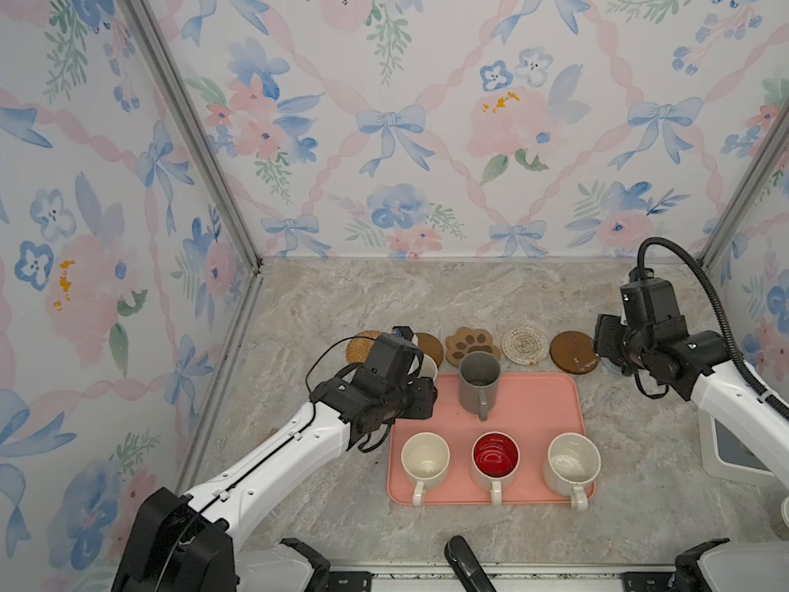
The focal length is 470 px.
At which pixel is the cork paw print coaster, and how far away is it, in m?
(459, 344), 1.063 m
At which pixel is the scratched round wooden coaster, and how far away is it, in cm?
(572, 351), 105.0 cm
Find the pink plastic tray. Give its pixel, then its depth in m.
(533, 410), 0.959 m
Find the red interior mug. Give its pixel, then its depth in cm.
(496, 455), 88.3 cm
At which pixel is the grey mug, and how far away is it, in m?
(480, 371), 0.909 m
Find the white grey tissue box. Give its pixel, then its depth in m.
(718, 445), 0.859 m
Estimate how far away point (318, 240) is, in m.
1.220
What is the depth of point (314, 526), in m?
0.827
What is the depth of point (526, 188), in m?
1.098
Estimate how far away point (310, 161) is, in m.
1.048
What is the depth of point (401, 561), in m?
0.803
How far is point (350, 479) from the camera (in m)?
0.877
